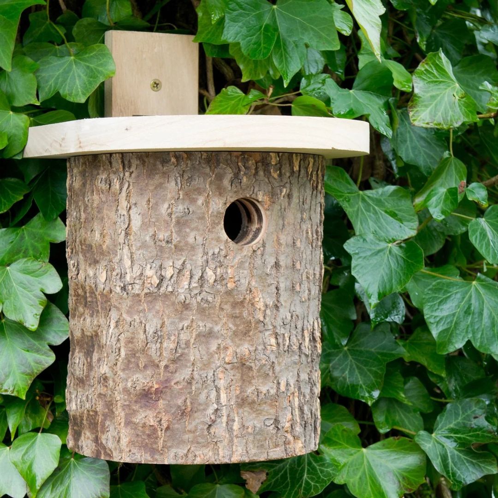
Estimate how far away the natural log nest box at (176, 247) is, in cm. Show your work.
Edges: (184, 35), (184, 464)
True span ≈ 27.8 cm
Span in pixels = 464 − 35 = 429 px
Focal length ≈ 2750 px
Distance from the camera = focal length × true span ÷ span in pixels = 2750 × 27.8 ÷ 429 = 178.2 cm
